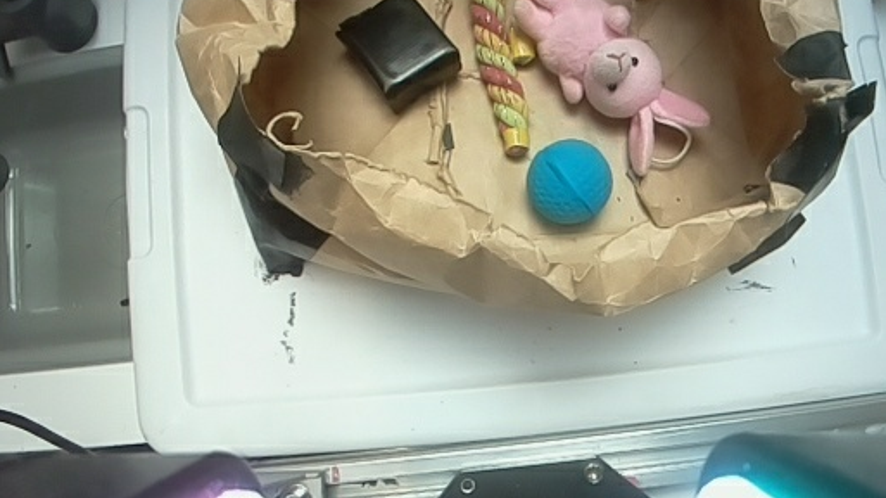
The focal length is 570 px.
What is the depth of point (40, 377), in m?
0.299
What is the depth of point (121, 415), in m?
0.294
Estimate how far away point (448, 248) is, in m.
0.187
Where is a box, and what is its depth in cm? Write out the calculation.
Position in the image: (398, 45)
Endpoints: (370, 7), (431, 88)
Size in the image = √((431 - 370)² + (88 - 7)²) = 101 px
Real size ≈ 5.0 cm
Distance = focal length · real size / size in the image = 570 · 5.0 / 101 = 28.2 cm
